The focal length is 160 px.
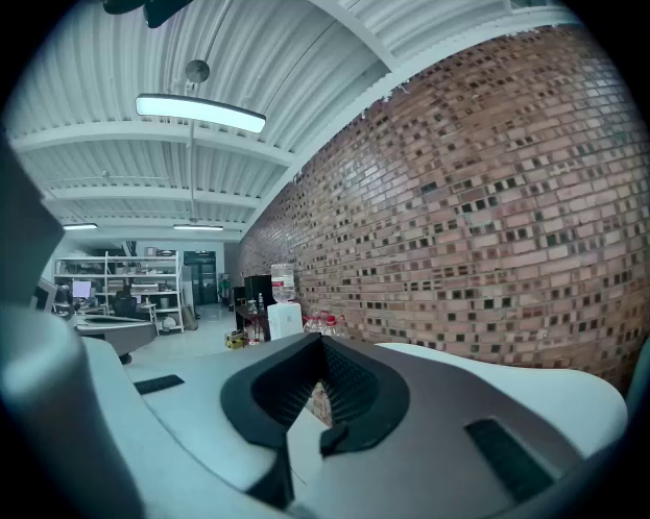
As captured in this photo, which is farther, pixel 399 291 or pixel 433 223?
pixel 399 291

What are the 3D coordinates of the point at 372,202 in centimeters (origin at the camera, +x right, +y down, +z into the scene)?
(35.1, -41.5, 109.1)

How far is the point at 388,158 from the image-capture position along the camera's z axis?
0.960 meters

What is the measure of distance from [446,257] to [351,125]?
137.8 cm

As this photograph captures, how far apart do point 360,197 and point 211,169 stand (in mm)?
2483

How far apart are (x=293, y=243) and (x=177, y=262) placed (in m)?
3.455

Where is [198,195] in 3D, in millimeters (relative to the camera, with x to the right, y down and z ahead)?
(-2434, -1229, 2435)

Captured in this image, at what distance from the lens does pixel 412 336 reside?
2.883 ft

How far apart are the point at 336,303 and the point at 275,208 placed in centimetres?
183.6

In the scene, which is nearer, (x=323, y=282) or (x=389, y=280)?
(x=389, y=280)

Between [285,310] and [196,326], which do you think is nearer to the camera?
[285,310]

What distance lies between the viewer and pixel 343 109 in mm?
1372

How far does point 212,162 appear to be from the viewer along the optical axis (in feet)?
6.137

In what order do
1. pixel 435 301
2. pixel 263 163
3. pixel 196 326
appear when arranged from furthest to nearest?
pixel 196 326, pixel 263 163, pixel 435 301

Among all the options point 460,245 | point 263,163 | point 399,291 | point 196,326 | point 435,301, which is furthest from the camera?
point 196,326

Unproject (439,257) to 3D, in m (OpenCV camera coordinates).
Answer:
(0.636, -0.006, 0.766)

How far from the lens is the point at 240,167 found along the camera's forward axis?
85.14 inches

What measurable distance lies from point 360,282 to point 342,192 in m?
0.788

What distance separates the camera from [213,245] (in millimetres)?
5382

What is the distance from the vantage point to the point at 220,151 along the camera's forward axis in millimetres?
1718

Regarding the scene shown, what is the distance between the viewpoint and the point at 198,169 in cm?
192.0

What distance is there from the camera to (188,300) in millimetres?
3961

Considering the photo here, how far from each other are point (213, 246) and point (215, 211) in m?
2.554
